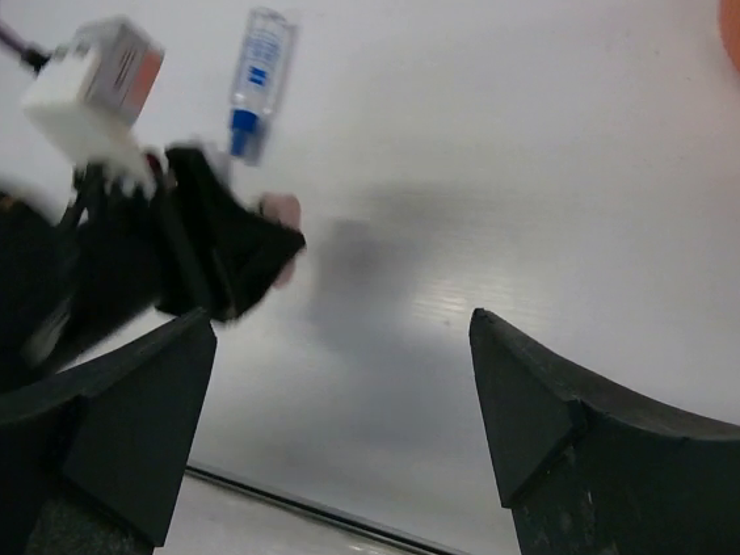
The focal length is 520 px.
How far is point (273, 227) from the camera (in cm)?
31.7
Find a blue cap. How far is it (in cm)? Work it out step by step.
Position in the image: (246, 121)
Opposite edges: (244, 110), (244, 155)
Size in pixels = 155 - 110 = 45 px
Real size ≈ 3.6 cm
Distance from the camera = focal length × real size / size in pixels = 520 × 3.6 / 45 = 41.6 cm
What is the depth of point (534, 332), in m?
0.313
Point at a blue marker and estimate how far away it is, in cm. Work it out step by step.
Position in the image: (265, 46)
Opposite edges: (240, 156), (274, 13)
Size in pixels = √((274 - 240)² + (156 - 13)²) = 147 px
Real size ≈ 12.6 cm
Distance from the camera = focal length × real size / size in pixels = 520 × 12.6 / 147 = 44.6 cm
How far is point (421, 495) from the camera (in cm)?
32.5
